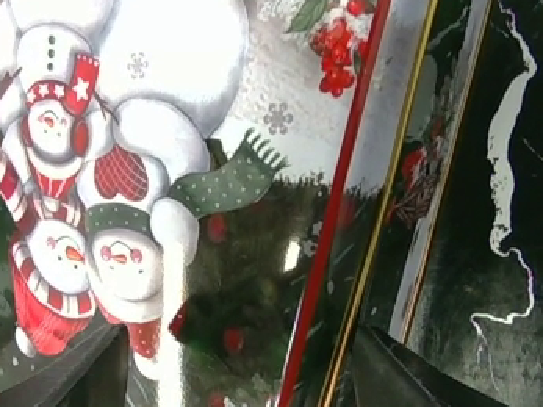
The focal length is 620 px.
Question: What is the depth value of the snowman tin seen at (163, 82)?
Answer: About 5.7 in

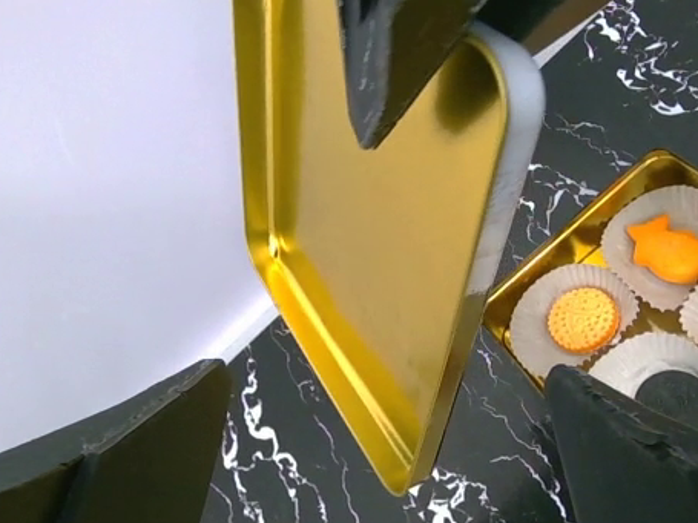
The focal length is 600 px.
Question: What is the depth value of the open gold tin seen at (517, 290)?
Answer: About 16.6 in

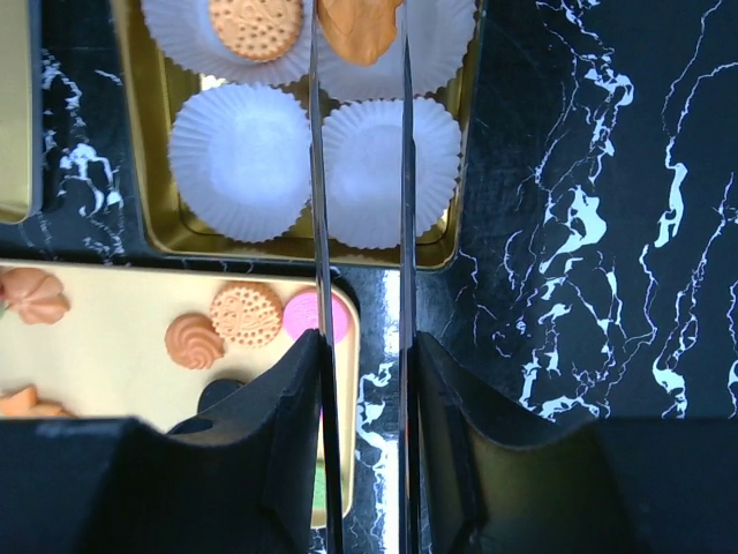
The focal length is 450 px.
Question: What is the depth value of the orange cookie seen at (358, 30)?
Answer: About 7.3 in

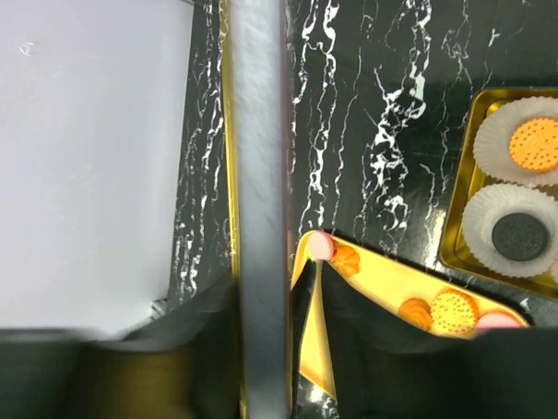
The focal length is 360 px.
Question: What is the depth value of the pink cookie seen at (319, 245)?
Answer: About 19.7 in

